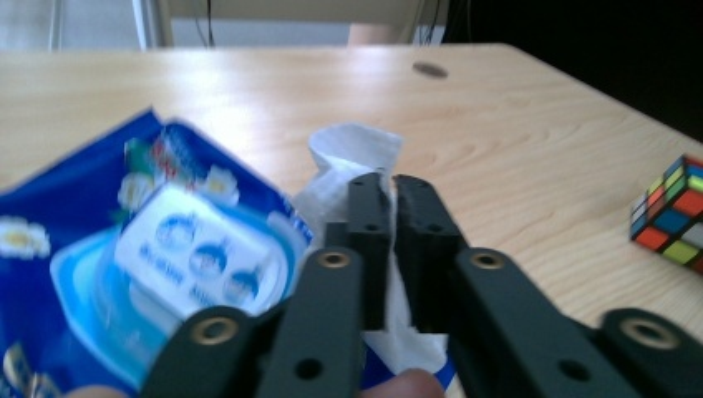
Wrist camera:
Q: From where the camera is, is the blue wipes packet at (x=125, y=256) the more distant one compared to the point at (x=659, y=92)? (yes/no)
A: No
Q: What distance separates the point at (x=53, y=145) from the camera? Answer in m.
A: Around 0.240 meters
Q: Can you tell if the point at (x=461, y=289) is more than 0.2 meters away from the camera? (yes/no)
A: No
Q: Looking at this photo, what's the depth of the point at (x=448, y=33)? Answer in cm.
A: Around 145.4 centimeters
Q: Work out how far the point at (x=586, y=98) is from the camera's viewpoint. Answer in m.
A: Around 0.504 meters
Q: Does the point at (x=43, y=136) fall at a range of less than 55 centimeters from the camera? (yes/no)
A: Yes
